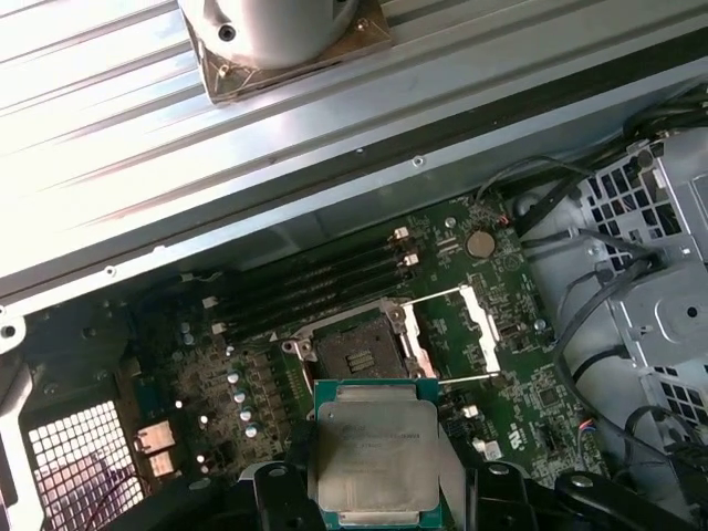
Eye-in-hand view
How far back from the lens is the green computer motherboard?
about 327 mm
